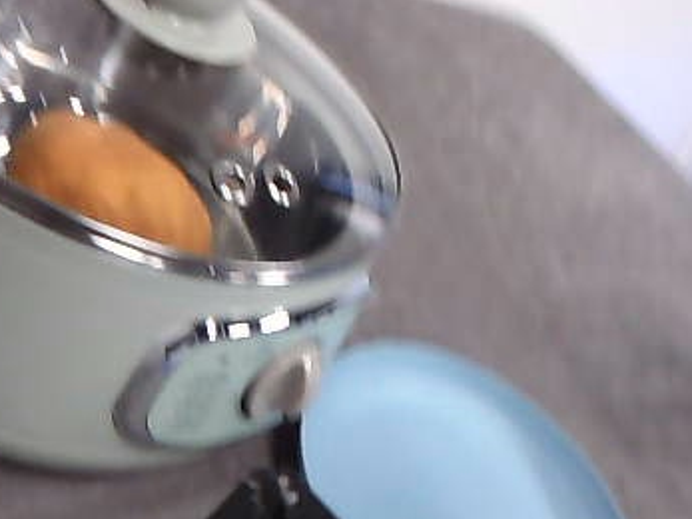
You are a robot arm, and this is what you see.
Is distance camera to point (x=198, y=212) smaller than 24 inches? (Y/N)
Y.
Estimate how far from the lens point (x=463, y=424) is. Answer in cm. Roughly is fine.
52 centimeters.
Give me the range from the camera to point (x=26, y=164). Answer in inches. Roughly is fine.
14 inches.
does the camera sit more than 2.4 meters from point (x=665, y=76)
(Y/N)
N.
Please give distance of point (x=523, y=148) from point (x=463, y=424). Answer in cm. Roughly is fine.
44 centimeters.
